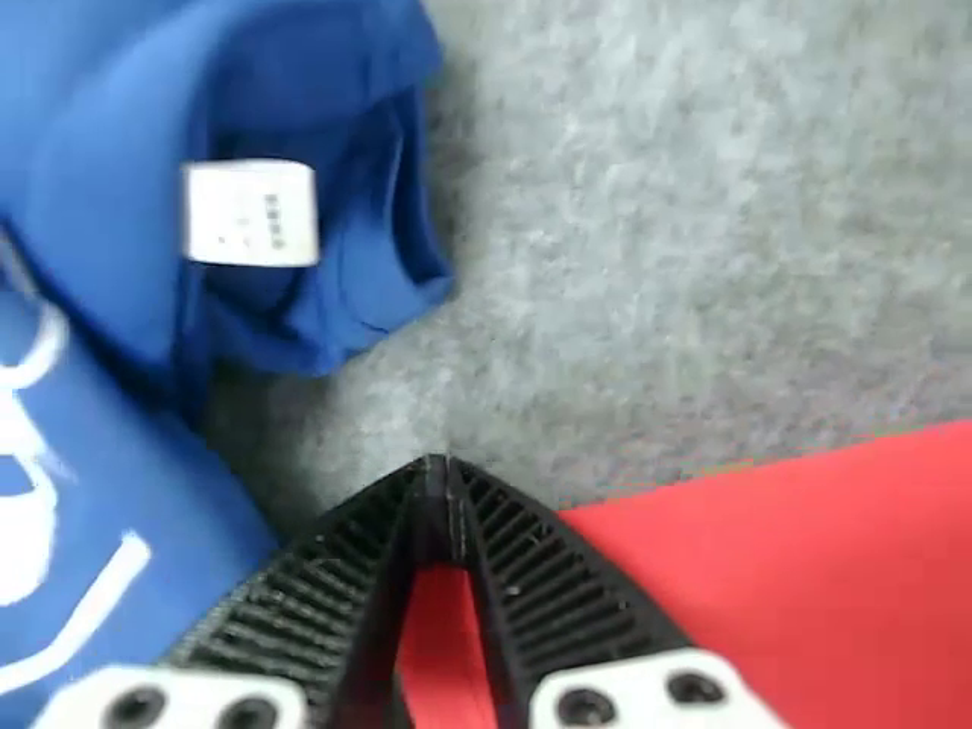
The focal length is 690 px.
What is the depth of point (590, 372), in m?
0.124
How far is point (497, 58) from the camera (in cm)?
12.1
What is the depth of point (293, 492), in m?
0.131
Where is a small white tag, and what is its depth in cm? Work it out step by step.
Position in the image: (251, 213)
Opposite edges: (181, 213), (316, 213)
Size in pixels = 316 - 181 = 135 px
Actual size ≈ 1.7 cm
Depth = focal length * actual size / size in pixels = 690 * 1.7 / 135 = 8.7 cm
